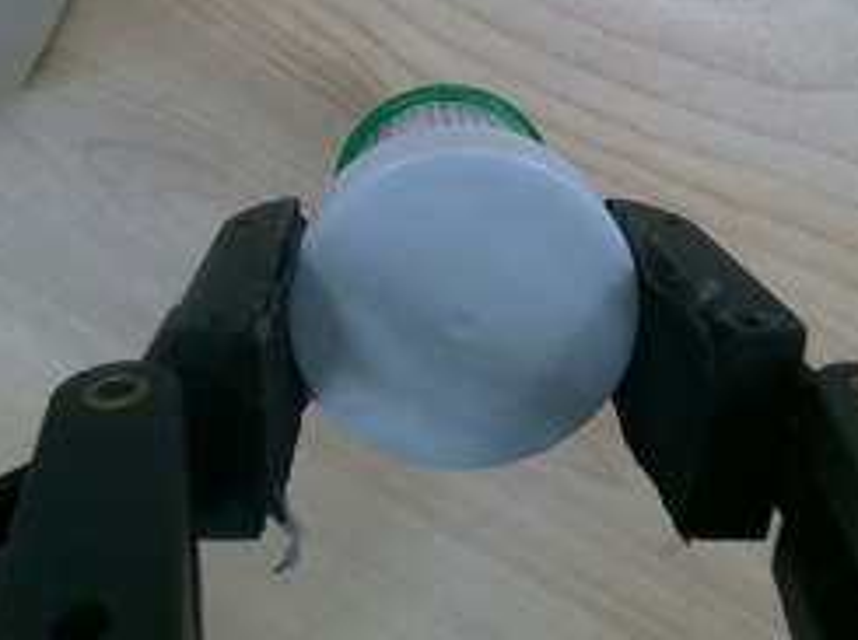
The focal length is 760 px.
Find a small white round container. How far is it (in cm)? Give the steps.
Position in the image: (460, 295)
Endpoints: (316, 218), (625, 359)
Size in pixels = sqrt((625 - 316)^2 + (359 - 218)^2) = 340 px
Real size ≈ 3.5 cm
Distance = focal length * real size / size in pixels = 760 * 3.5 / 340 = 7.8 cm
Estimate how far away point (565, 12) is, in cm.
18.4
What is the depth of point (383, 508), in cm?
22.6
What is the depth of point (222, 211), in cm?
20.4
